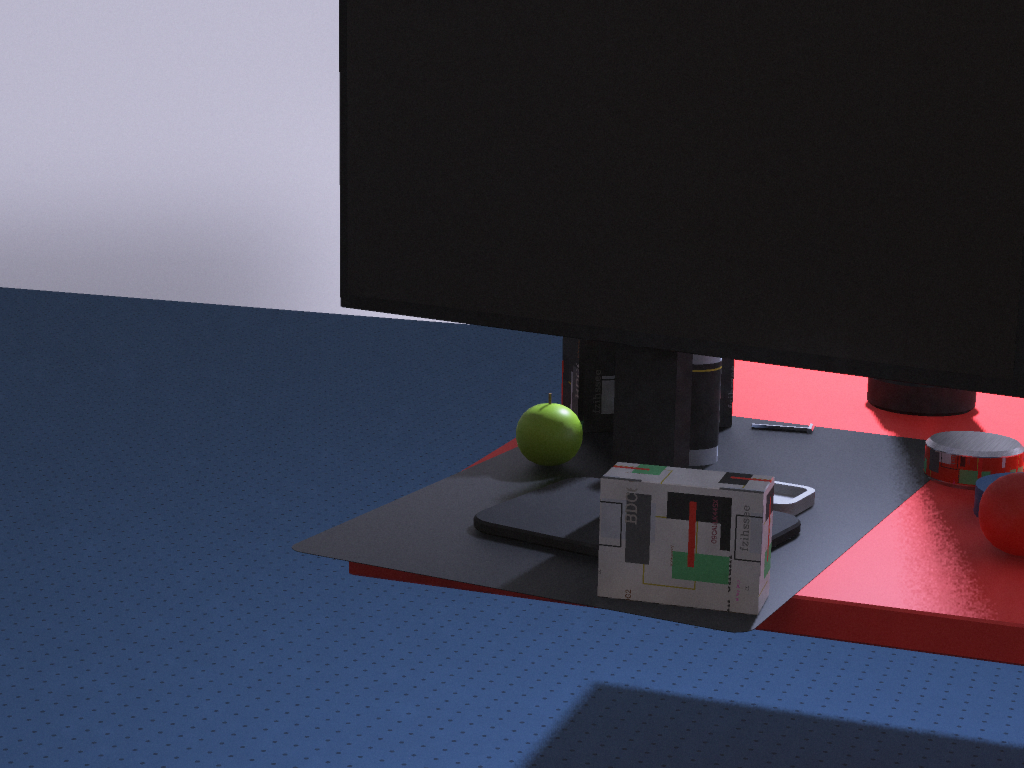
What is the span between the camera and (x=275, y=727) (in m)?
2.709

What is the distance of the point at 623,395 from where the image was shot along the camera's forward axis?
135.4 centimetres

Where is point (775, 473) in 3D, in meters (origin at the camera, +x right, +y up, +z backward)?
(0.235, -0.080, -1.538)

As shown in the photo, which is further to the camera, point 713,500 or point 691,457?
point 691,457

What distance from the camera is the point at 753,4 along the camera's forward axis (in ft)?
4.029

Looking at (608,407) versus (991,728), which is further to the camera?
(991,728)

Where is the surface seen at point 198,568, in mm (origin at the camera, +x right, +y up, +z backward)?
(-633, -373, -3488)

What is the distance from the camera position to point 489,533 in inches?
52.62

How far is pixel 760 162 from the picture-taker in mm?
1245

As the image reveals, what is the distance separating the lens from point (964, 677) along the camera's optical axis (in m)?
2.966

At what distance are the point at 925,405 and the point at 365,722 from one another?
50.08 inches

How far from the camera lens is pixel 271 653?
9.926 feet

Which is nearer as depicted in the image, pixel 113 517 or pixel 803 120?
pixel 803 120

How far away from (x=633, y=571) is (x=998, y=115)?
1.281 ft

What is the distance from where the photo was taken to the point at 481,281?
1.402 metres

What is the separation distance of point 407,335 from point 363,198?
4680mm

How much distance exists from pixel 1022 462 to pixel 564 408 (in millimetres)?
402
